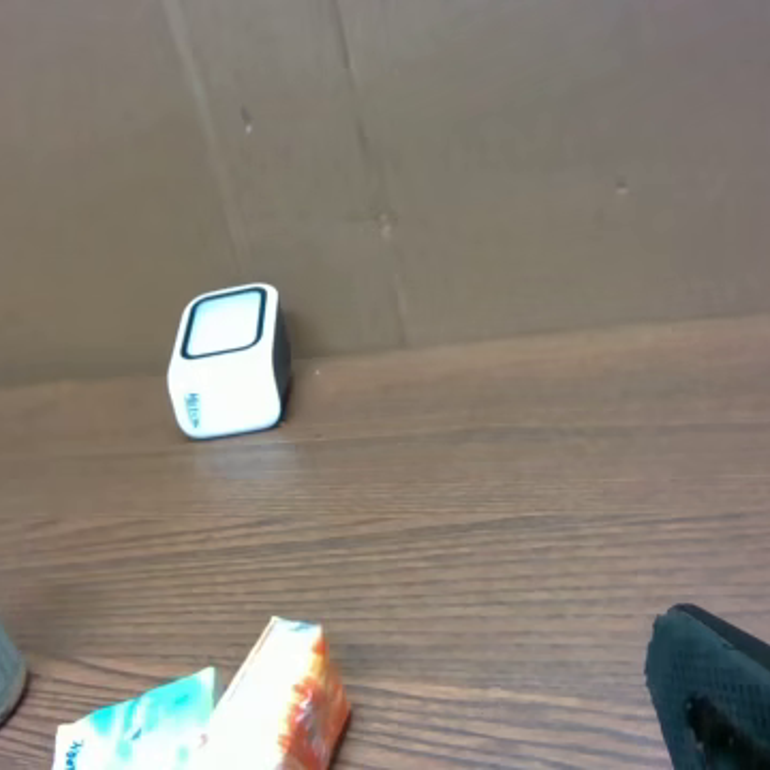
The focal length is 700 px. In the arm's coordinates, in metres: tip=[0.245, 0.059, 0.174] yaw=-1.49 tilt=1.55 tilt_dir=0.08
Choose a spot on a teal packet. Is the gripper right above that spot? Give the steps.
Teal packet: at (146, 730)
Where the gripper would land: below the picture
Offset right in the picture ≈ -0.111 m
Offset up in the picture ≈ 0.121 m
Picture right, in the arm's axes = (cos(yaw), sin(yaw)) = (cos(-1.49), sin(-1.49)) = (0.081, -0.997)
Picture up, in the arm's axes = (-sin(yaw), cos(yaw)) = (0.997, 0.081)
Move = offset right · picture right + offset up · picture up = -0.111 · (0.081, -0.997) + 0.121 · (0.997, 0.081) = (0.112, 0.120) m
Target = tip + move = (0.245, 0.059) + (0.112, 0.120) = (0.357, 0.179) m
Distance to move = √(0.112² + 0.120²) = 0.164 m
Lined up (within 0.02 m)? 0.164 ≥ 0.02, so no
